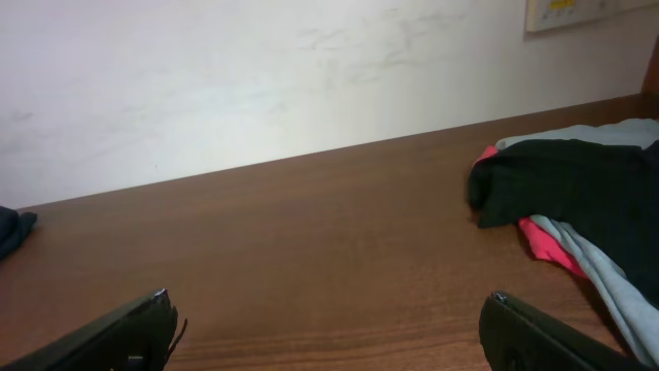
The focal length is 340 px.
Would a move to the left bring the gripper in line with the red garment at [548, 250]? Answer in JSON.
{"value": false}
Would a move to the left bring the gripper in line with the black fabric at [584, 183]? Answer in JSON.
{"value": false}
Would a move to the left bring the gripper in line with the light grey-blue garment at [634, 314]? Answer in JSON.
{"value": false}
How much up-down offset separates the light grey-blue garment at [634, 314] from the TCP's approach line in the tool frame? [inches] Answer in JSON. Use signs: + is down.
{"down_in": 4.2}
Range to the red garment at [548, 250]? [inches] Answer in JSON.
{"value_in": 11.9}
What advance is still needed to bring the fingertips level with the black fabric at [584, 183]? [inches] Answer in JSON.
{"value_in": 9.4}
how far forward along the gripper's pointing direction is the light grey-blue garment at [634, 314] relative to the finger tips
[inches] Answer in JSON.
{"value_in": 4.0}
